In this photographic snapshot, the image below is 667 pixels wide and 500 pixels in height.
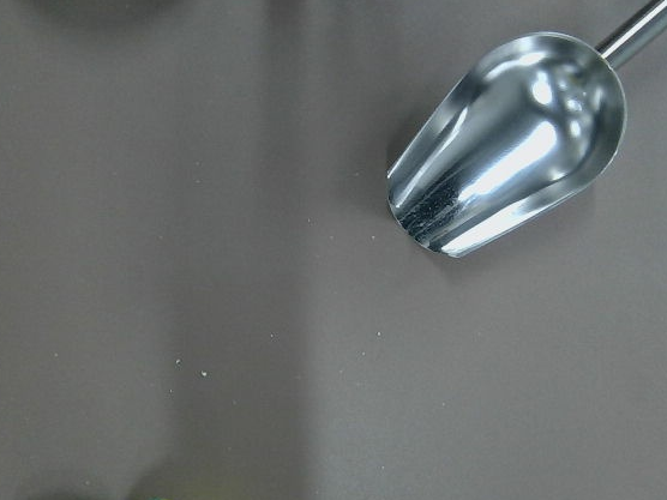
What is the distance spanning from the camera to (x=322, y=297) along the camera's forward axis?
0.37 m

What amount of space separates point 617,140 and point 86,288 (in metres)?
0.35

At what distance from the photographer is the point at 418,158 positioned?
347 millimetres

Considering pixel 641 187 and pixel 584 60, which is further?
pixel 641 187

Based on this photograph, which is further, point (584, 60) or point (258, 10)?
point (258, 10)

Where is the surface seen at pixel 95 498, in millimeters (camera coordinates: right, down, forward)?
(-159, 166, 376)

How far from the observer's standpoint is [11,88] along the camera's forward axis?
378mm

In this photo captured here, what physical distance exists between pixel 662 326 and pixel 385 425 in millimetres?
192

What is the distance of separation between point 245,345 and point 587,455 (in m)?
0.23

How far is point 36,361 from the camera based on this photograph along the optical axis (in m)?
0.38

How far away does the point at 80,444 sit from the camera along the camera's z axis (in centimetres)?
37.6

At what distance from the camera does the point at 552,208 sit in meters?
0.34

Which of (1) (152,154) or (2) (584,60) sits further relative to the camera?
(1) (152,154)

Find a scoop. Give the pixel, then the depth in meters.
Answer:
(509,143), 0.339 meters

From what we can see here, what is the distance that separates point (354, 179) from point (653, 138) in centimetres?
19.7

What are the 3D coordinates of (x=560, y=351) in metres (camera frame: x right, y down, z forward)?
(0.149, 0.067, 0.360)

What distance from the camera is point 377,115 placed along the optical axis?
14.39 inches

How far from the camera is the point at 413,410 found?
365 mm
